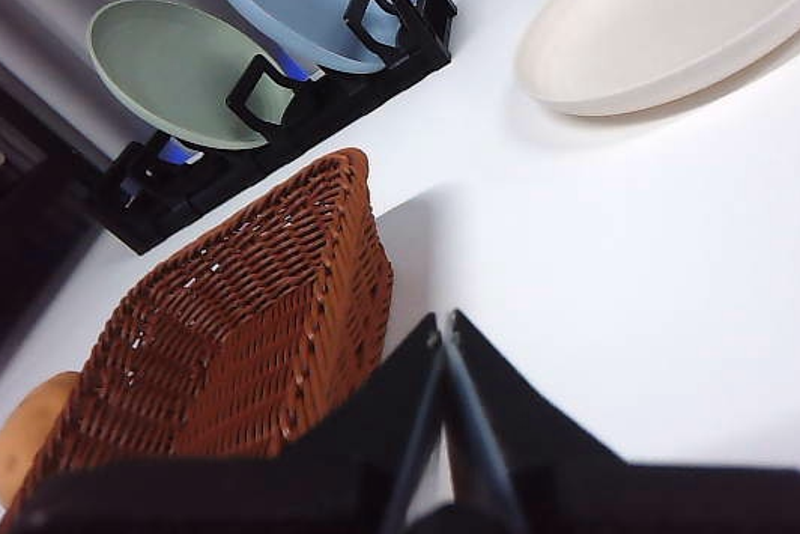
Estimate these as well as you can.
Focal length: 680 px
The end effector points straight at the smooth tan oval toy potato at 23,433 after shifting 25.0 cm to the left and 20.4 cm down.
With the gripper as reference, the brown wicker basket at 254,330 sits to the left.
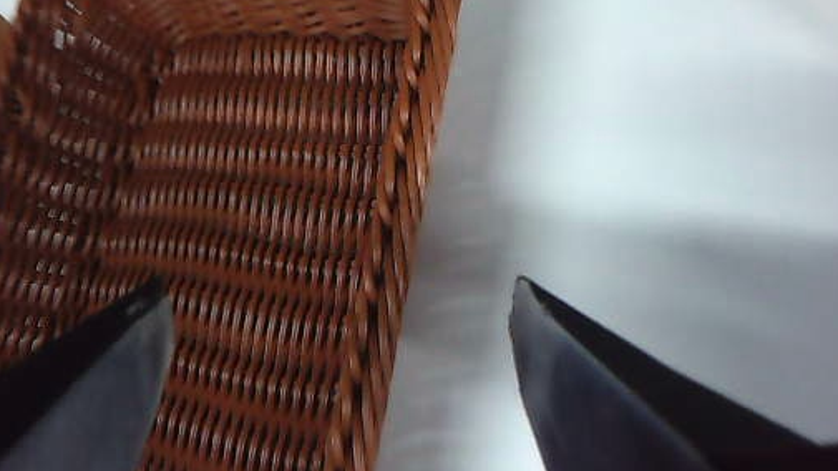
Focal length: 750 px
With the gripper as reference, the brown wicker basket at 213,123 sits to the left.
